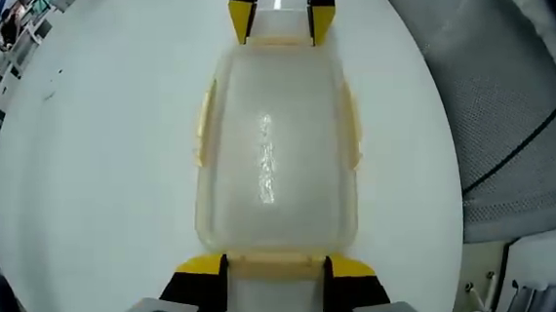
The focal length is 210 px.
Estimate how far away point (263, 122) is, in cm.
15.4
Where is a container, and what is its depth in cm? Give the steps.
Position in the image: (271, 158)
Edge pixels: (199, 147), (359, 153)
Span in the image = √((359 - 199)² + (153 - 147)²) = 160 px
Actual span ≈ 12.0 cm
Depth = focal length × actual span / span in the image = 210 × 12.0 / 160 = 15.8 cm
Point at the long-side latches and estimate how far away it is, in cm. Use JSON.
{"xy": [206, 119], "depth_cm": 15.2}
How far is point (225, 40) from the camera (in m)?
0.181
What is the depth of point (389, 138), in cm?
15.2
